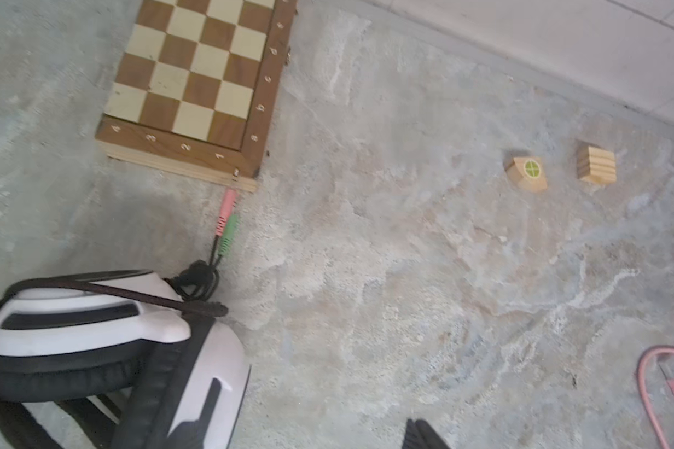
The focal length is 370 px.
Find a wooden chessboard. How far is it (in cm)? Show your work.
Position in the image: (187, 117)
Endpoints: (136, 18), (286, 60)
Span in the image = sqrt((286 - 136)^2 + (60 - 18)^2) = 156 px
Real span ≈ 12.1 cm
Distance = focal length * real span / span in the image = 370 * 12.1 / 156 = 28.7 cm
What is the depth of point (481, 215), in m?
0.342
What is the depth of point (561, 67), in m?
0.412
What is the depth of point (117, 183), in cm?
28.9
